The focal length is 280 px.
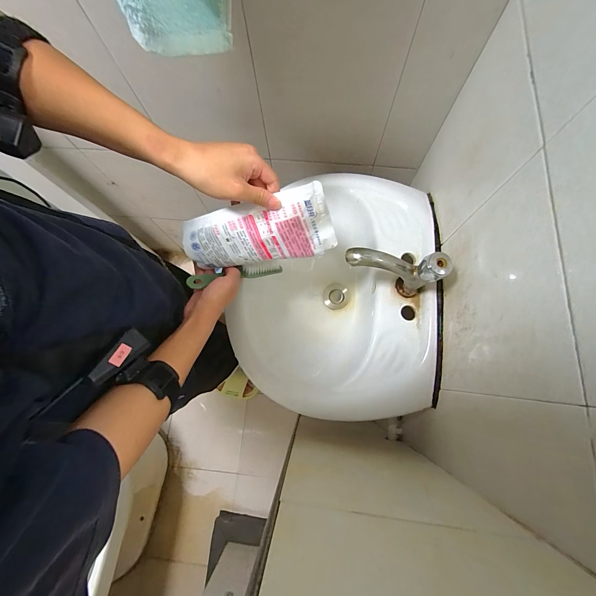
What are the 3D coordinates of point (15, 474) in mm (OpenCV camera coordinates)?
(-183, 114, 182)

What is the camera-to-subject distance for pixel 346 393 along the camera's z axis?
48.4 cm

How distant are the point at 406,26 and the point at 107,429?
0.62 metres

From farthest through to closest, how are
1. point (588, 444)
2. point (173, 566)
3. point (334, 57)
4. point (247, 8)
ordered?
point (173, 566) > point (334, 57) > point (247, 8) > point (588, 444)

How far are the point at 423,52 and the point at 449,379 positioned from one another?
0.50 metres

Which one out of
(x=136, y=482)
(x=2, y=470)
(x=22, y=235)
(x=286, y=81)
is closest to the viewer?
(x=2, y=470)

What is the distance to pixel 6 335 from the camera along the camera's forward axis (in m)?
0.24

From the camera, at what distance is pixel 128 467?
0.26m

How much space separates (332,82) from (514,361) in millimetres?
517

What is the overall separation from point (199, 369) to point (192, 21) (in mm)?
521

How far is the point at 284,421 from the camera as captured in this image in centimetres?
114.0

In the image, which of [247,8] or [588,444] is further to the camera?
[247,8]

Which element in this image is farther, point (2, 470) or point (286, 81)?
point (286, 81)

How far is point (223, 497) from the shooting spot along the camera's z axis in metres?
1.09

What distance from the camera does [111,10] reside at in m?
0.42

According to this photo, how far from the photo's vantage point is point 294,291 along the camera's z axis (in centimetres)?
62.4

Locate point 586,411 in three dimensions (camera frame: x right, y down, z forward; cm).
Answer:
(22.9, 9.0, 22.4)

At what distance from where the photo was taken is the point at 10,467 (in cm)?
18.3

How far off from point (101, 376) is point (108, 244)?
184 millimetres

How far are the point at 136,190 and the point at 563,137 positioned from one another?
0.96 m

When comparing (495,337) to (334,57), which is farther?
(334,57)

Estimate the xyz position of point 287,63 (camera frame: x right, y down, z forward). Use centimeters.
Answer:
(-1.8, -39.4, 47.2)

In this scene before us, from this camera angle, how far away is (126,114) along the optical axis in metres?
0.28
